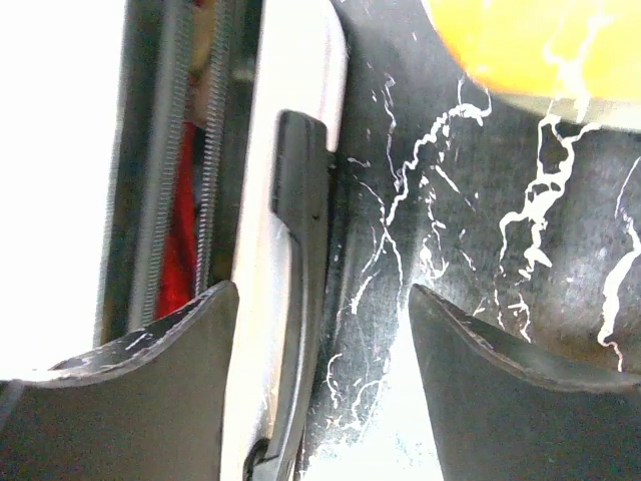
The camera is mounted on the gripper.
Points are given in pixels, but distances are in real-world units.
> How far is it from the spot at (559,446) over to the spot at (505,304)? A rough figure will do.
16 centimetres
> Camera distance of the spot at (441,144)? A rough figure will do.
22 centimetres
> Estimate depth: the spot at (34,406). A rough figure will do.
4 centimetres
